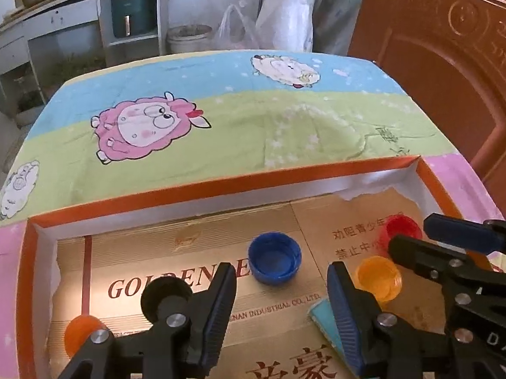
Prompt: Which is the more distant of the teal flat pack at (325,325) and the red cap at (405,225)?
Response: That's the red cap.

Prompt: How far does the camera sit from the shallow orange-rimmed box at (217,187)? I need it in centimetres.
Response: About 15.6 centimetres from the camera.

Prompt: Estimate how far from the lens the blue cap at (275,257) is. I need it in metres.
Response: It's roughly 0.156 metres from the lens.

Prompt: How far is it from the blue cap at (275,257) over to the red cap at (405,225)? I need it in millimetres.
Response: About 98 millimetres apart.

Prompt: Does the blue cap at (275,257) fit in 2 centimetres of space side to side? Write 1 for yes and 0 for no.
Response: 0

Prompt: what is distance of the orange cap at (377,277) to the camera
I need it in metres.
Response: I'd say 0.151 metres.

